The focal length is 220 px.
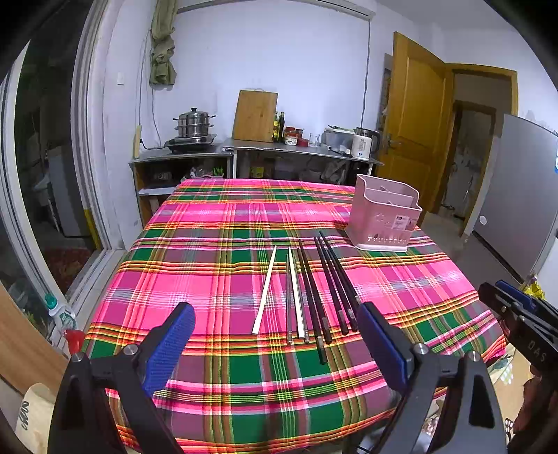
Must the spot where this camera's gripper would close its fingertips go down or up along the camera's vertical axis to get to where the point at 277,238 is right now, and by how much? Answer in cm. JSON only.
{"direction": "up", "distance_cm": 4.6}

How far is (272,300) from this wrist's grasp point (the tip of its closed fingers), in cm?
18.4

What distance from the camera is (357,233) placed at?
44.3 cm

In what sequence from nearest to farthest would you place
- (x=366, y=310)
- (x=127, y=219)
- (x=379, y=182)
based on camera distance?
(x=366, y=310) < (x=379, y=182) < (x=127, y=219)

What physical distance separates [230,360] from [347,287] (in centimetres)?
21.5

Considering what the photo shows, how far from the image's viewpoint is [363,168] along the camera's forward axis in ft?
5.300

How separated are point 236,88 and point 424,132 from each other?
66.77 inches

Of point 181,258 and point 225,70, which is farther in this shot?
point 225,70

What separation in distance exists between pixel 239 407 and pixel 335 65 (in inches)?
85.52

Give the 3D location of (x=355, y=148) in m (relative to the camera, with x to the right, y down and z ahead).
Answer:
(0.589, -0.707, 1.404)

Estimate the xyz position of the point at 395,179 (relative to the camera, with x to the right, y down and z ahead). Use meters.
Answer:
(1.062, -0.575, 1.640)

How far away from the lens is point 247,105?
1.478 metres

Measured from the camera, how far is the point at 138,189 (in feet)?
4.301

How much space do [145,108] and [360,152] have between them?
166.8 centimetres

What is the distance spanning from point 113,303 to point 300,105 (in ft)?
6.166

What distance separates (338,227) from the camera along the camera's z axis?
0.509m

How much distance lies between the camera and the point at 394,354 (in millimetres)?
66

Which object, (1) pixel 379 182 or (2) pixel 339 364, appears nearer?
(2) pixel 339 364

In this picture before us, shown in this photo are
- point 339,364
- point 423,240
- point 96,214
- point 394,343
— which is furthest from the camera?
point 96,214

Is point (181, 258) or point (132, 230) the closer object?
point (181, 258)

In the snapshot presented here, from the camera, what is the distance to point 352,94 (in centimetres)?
151.1

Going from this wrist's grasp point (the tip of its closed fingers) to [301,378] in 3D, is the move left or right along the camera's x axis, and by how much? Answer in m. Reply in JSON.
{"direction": "right", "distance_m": 0.029}

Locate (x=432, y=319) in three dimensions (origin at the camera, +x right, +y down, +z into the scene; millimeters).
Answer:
(269, 129, 280)

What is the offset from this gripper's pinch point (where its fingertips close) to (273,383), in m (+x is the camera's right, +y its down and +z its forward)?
(-0.003, 0.119, 0.071)

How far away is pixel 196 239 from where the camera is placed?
41.4 centimetres

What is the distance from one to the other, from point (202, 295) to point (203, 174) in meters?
1.256

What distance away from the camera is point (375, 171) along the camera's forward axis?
160.3cm
